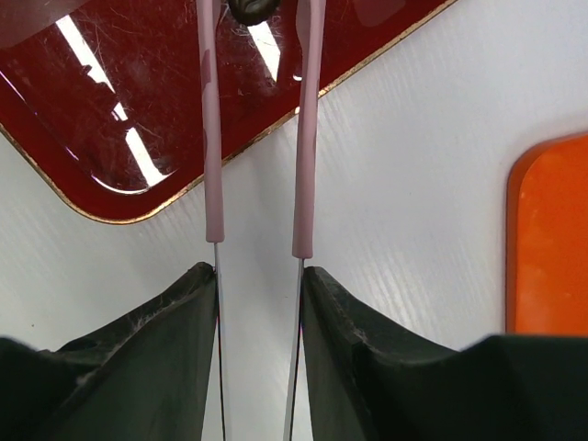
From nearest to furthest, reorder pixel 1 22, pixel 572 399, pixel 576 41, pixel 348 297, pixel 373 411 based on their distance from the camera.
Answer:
pixel 572 399
pixel 373 411
pixel 348 297
pixel 1 22
pixel 576 41

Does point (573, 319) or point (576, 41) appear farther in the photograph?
point (573, 319)

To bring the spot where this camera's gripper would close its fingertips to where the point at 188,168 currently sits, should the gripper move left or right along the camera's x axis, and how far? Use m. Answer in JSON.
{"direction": "left", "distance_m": 0.036}

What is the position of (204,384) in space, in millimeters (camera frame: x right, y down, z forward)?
(-26, 47, 111)

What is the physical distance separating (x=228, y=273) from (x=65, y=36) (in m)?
0.13

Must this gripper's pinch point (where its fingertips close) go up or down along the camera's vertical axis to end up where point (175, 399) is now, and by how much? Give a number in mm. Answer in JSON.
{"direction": "down", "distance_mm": 18}

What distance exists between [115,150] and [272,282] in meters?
0.10

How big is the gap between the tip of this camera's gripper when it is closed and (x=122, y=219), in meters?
0.07

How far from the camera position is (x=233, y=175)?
0.19 metres

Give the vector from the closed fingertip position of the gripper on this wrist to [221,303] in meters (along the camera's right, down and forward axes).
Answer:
(-0.026, 0.028, 0.065)

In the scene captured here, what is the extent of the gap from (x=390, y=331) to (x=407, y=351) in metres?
0.04

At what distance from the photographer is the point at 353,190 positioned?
0.20 m

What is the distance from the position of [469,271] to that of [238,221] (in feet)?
0.43

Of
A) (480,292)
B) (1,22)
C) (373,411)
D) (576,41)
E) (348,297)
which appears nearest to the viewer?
(373,411)

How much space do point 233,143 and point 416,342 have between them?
12.9 cm

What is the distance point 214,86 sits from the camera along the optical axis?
0.13 meters

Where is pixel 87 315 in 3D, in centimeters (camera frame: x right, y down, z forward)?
(-11.2, 5.1, 20.6)

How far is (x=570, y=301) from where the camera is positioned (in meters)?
0.24

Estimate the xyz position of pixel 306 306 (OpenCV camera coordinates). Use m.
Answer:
(0.004, 0.026, 0.122)

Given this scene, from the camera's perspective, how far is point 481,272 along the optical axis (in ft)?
0.76

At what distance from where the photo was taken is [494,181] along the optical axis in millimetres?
214

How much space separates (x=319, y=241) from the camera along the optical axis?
0.21 meters

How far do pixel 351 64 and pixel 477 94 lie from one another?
70 mm

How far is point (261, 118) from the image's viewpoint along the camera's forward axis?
180 millimetres

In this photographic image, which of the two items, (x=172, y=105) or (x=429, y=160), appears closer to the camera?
(x=172, y=105)

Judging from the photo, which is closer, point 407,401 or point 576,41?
point 407,401

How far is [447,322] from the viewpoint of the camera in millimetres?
238
